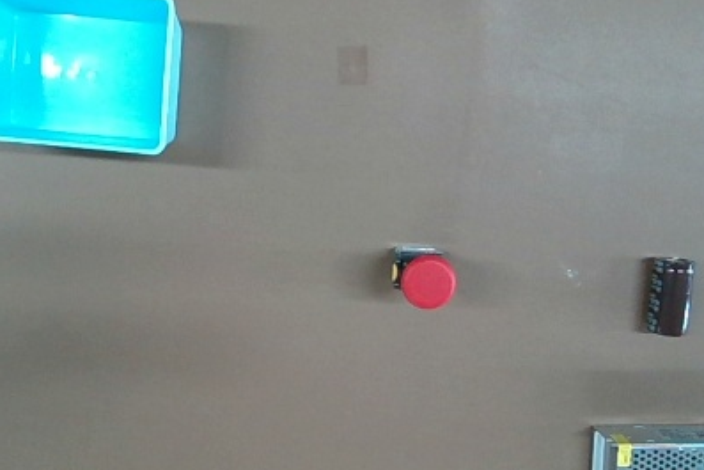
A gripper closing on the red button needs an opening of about 0.038 metres.
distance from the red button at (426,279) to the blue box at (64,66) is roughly 0.322 metres
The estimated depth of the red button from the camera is 0.486 metres.
